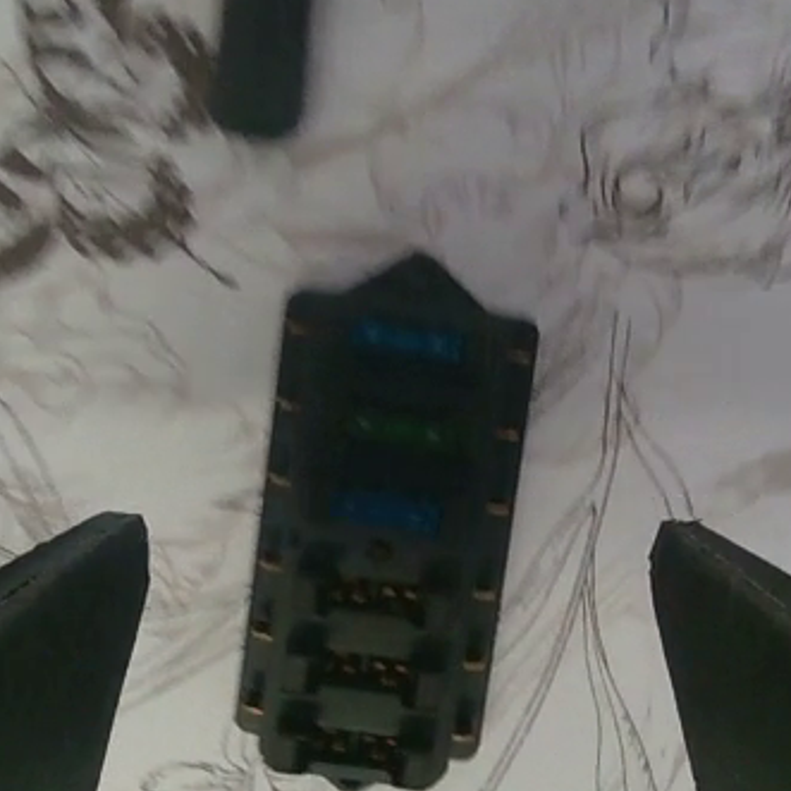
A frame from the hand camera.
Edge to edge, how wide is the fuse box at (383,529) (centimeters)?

5.0 cm

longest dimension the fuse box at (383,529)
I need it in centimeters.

10.8 cm

